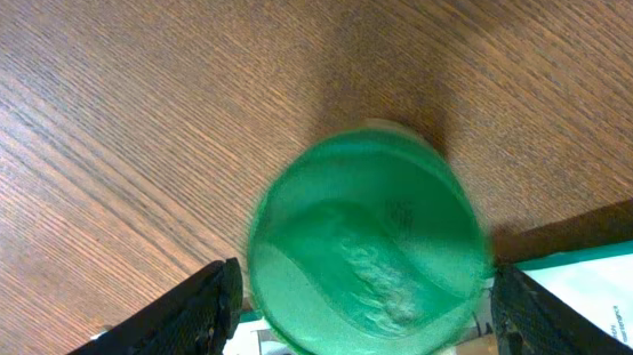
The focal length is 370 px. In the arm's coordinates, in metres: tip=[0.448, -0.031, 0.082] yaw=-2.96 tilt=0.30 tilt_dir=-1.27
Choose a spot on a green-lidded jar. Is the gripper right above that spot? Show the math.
Green-lidded jar: pixel (366, 245)
Spot straight below the gripper: (356, 280)
Offset right in the picture ≈ 0.002 m
Offset up in the picture ≈ 0.010 m
Picture right, in the arm's axes = (cos(yaw), sin(yaw)) = (cos(-2.96), sin(-2.96)) = (-0.984, -0.181)
Picture up, in the arm's axes = (-sin(yaw), cos(yaw)) = (0.181, -0.984)
Move = offset right × picture right + offset up × picture up = 0.002 × (-0.984, -0.181) + 0.010 × (0.181, -0.984) = (0.000, -0.010) m
New position = tip + move = (0.448, -0.031) + (0.000, -0.010) = (0.448, -0.041) m
Length of the move = √(0.000² + (-0.010)²) = 0.010 m
Lined up (within 0.02 m)? 0.010 < 0.02, so yes
